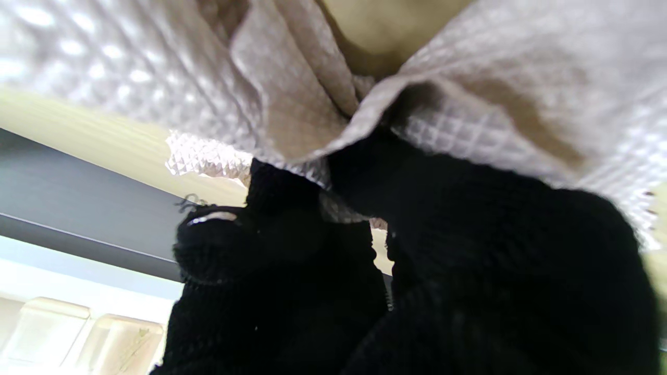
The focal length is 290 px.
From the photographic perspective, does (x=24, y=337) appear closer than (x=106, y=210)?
Yes

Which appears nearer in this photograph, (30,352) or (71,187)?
(30,352)

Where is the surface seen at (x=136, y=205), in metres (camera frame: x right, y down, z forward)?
(-0.302, 0.031, 0.424)

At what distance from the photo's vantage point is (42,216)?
0.373m

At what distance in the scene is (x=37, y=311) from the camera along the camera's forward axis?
329 millimetres

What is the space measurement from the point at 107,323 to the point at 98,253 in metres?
0.094

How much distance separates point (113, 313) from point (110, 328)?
0.018 m

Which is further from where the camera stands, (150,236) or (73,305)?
(150,236)

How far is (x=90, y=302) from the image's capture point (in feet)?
1.172

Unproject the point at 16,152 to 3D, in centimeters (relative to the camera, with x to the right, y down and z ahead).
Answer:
(-45.2, -4.6, 39.1)

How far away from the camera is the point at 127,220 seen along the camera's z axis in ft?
1.353

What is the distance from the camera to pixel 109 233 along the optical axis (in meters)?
0.398

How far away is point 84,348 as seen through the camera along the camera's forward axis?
34.1 cm

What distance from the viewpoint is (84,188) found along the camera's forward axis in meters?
0.402

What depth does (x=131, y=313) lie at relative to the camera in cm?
37.4

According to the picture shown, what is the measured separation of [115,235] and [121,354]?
155 mm

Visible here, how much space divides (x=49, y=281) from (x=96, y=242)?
0.062 meters

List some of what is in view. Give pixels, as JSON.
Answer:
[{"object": "cloth", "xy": [468, 129]}]
